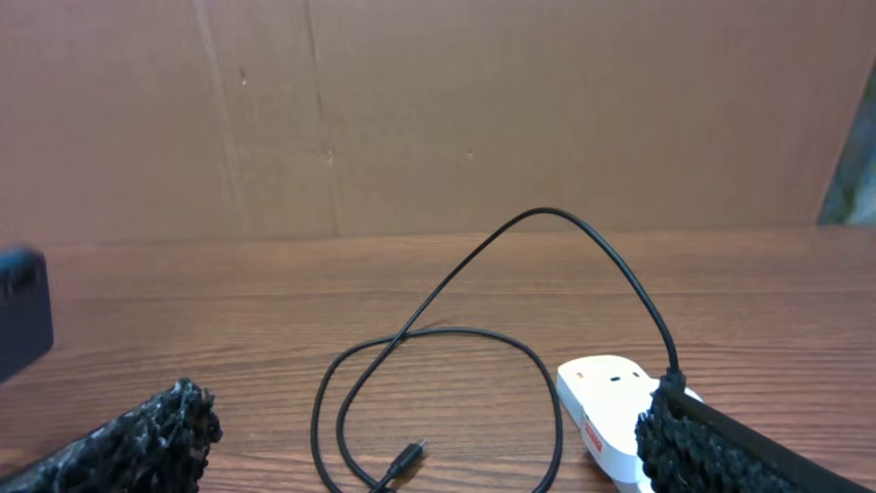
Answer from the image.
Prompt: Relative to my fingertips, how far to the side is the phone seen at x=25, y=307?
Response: 213 millimeters left

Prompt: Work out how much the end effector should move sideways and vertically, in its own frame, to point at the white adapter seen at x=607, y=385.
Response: 123 millimeters right, then 153 millimeters down

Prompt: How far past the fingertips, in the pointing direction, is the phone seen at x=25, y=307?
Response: 121 millimeters

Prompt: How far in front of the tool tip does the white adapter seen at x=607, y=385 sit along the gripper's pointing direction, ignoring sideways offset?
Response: 177 millimeters

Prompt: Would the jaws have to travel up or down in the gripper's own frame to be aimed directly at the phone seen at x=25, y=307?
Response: down

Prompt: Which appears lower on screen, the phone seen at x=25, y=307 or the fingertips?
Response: the fingertips

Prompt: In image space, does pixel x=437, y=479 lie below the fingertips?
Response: yes

